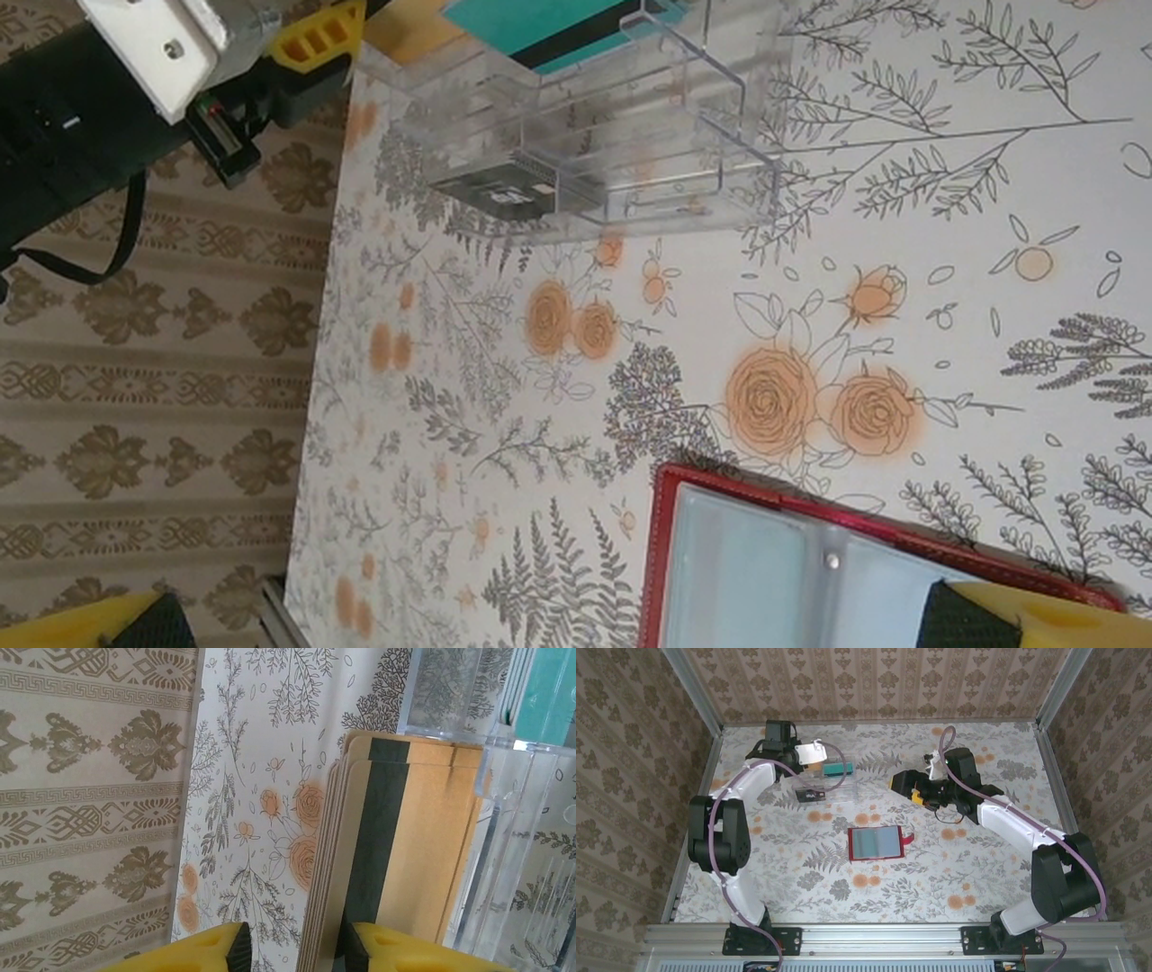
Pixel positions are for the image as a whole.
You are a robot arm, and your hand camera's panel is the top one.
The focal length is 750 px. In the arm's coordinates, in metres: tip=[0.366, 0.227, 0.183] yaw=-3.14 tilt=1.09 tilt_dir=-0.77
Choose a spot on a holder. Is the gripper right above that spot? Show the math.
Holder: at (793, 625)
Spot straight below the gripper: (1083, 553)
Gap right in the picture ≈ -0.086 m
Gap up in the picture ≈ -0.025 m
Picture right, in the arm's axes = (cos(yaw), sin(yaw)) = (cos(-3.14), sin(-3.14)) = (-1.000, -0.002)
Picture up, in the arm's axes = (-sin(yaw), cos(yaw)) = (0.002, -1.000)
Move = gap right · picture right + gap up · picture up = -0.086 · (-1.000, -0.002) + (-0.025) · (0.002, -1.000) = (0.086, 0.025) m
Target = tip + move = (0.366, 0.227) + (0.086, 0.025) = (0.452, 0.252) m
Distance to move = √(0.086² + 0.025²) = 0.090 m
Lined up (within 0.02 m)? 0.090 ≥ 0.02, so no
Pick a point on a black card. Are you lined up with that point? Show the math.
Black card: at (495, 189)
Spot straight below the gripper: (1083, 553)
Gap right in the picture ≈ -0.215 m
Gap up in the picture ≈ 0.171 m
Picture right, in the arm's axes = (cos(yaw), sin(yaw)) = (cos(-3.14), sin(-3.14)) = (-1.000, -0.002)
Picture up, in the arm's axes = (-sin(yaw), cos(yaw)) = (0.002, -1.000)
Move = gap right · picture right + gap up · picture up = -0.215 · (-1.000, -0.002) + 0.171 · (0.002, -1.000) = (0.215, -0.171) m
Target = tip + move = (0.366, 0.227) + (0.215, -0.171) = (0.581, 0.056) m
Distance to move = √(0.215² + (-0.171)²) = 0.275 m
Lined up (within 0.02 m)? 0.275 ≥ 0.02, so no
